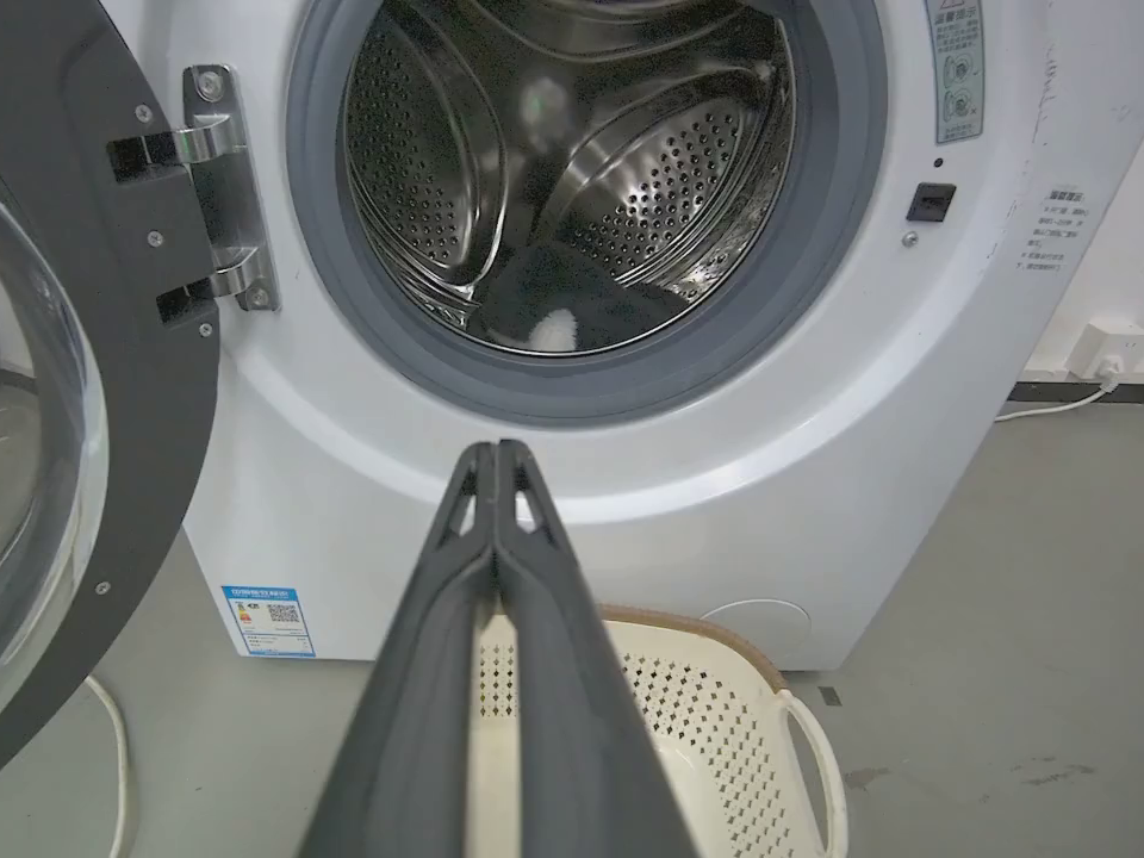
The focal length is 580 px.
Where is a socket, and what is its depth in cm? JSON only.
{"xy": [1115, 337], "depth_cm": 91.1}
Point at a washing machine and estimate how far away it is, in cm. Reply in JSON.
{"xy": [194, 254], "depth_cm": 31.0}
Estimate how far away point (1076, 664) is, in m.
0.606
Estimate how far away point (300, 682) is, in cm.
60.0
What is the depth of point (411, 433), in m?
0.443
